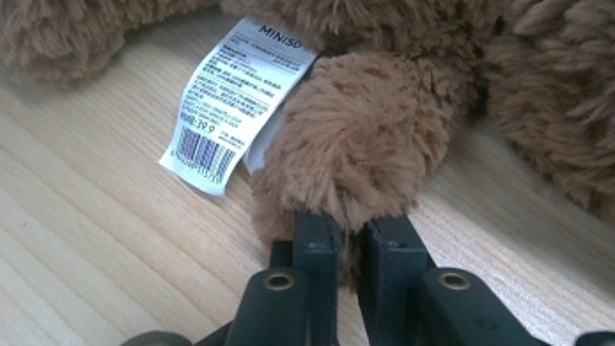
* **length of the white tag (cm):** 8
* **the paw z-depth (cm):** 10
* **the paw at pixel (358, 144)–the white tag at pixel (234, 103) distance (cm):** 7
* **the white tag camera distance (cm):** 16
